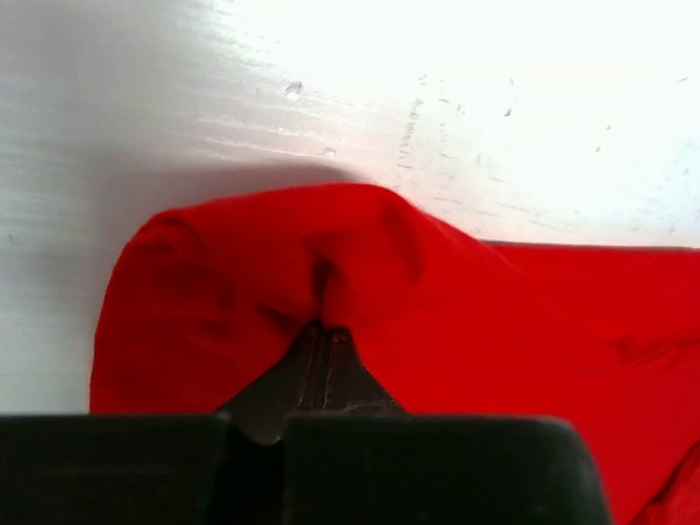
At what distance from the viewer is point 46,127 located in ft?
0.360

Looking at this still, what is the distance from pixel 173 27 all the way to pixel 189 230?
0.048m

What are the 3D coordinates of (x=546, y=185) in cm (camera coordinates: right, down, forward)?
(6.8, -2.7, 17.0)

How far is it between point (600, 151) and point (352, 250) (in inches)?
3.79

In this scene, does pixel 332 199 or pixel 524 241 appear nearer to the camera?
pixel 332 199

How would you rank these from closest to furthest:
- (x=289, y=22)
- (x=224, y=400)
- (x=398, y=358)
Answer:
(x=289, y=22)
(x=224, y=400)
(x=398, y=358)

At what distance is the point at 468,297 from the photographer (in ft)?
0.590

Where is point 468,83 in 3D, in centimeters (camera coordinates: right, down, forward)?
(3.4, -5.1, 14.1)

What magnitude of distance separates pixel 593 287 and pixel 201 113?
0.562 ft

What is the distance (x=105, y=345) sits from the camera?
0.139 meters

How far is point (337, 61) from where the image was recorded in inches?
4.93

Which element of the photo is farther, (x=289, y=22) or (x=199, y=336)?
(x=199, y=336)

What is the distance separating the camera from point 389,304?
0.547 feet

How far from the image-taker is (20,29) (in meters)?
0.100

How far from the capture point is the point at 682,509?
0.354 metres

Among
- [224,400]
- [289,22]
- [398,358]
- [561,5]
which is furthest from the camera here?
[398,358]

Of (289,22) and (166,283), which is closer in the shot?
(289,22)

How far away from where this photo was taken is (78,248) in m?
0.125

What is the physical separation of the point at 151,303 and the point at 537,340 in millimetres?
158

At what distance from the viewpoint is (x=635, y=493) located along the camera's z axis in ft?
1.068

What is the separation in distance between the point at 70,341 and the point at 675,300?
25.4 centimetres

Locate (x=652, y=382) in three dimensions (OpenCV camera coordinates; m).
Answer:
(0.166, 0.066, 0.262)

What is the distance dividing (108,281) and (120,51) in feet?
0.194
